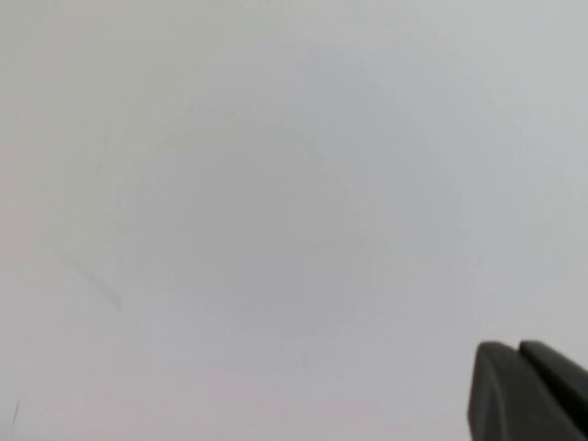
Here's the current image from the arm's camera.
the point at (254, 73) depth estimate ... 0.389 m
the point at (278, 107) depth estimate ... 0.392 m
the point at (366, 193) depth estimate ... 0.401 m
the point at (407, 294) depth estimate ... 0.411 m
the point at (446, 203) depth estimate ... 0.400 m
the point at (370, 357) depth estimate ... 0.420 m
